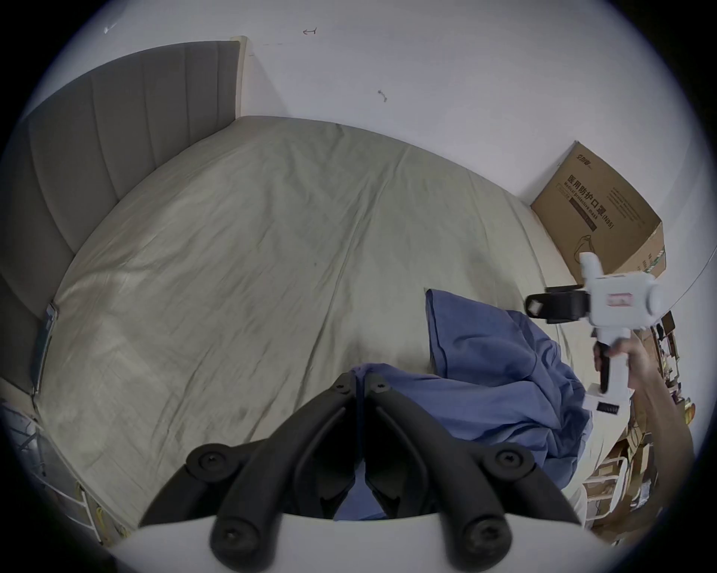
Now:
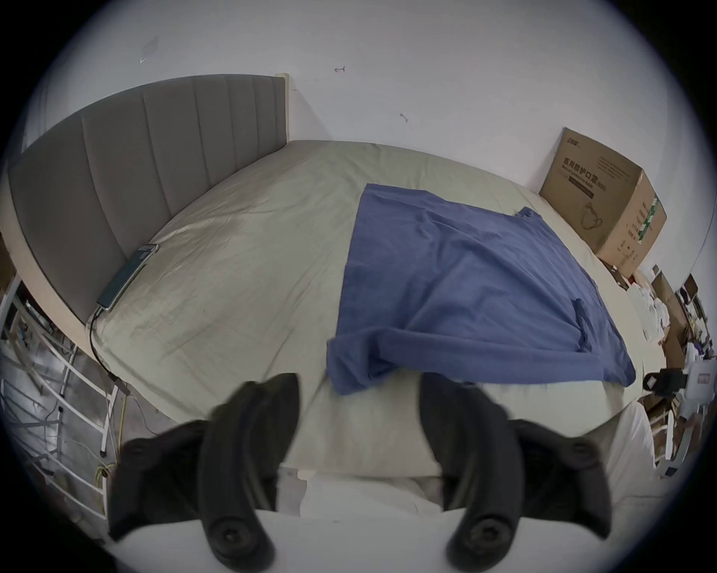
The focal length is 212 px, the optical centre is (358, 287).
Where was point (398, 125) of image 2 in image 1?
[373, 105]
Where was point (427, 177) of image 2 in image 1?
[393, 185]
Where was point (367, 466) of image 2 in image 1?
out of view
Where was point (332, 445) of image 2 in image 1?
out of view
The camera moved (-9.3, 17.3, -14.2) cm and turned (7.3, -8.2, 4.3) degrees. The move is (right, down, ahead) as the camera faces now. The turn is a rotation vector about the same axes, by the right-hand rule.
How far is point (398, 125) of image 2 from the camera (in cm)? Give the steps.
Same point in image 1: (373, 105)
Lens distortion: too large to triangulate
Depth by eye: about 83.7 cm
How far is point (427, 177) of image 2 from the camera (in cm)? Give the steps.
Same point in image 1: (393, 185)
Lens distortion: too large to triangulate
Depth by eye: about 60.7 cm
